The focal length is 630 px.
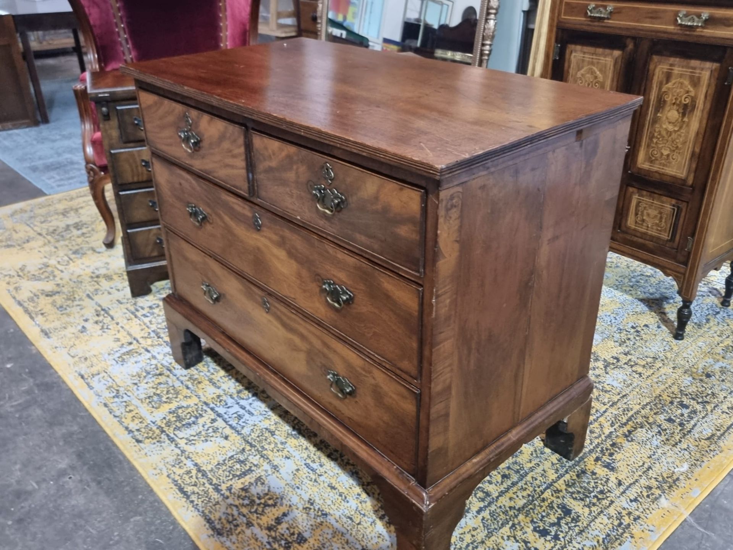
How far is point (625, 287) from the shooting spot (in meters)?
2.36

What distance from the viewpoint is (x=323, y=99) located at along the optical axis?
125cm

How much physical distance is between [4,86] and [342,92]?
3.80m

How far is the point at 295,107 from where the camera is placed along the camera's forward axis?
120 centimetres

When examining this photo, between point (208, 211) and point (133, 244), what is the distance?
863 mm

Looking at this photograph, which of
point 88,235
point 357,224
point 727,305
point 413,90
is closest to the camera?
point 357,224

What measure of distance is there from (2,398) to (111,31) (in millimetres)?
1454

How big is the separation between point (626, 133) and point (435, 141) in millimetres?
465

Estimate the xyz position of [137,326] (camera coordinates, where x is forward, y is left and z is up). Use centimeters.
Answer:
(216, 78, -18)

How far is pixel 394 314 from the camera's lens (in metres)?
1.11

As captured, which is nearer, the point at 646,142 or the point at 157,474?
the point at 157,474

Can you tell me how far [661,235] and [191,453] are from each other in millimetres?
1600

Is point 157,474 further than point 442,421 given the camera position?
Yes

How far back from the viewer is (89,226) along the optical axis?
9.45 feet

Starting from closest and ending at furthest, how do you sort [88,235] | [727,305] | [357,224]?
[357,224]
[727,305]
[88,235]

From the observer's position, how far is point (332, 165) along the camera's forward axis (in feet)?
3.59

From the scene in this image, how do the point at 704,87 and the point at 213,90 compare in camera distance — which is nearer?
the point at 213,90

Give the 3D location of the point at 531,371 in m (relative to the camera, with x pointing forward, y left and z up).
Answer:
(1.32, -0.35, -0.20)

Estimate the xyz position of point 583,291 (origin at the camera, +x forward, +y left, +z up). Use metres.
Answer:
(1.35, -0.46, -0.03)

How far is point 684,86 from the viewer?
1.88 meters

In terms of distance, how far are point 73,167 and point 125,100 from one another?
69.1 inches

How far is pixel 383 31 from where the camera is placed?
3.06m

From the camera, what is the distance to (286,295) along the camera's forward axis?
4.52 feet
